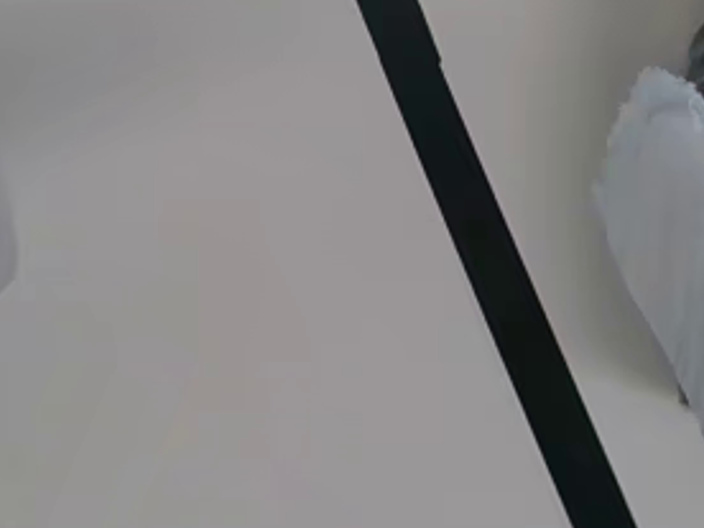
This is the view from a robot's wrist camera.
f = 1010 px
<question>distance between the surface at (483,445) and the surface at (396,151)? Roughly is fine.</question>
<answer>Approximately 101 mm.</answer>
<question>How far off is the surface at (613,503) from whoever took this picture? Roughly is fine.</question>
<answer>325 mm.</answer>
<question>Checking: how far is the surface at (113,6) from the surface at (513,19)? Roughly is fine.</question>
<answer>The distance is about 143 mm.</answer>
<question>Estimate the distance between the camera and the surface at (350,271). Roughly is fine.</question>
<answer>It's 339 mm away.</answer>
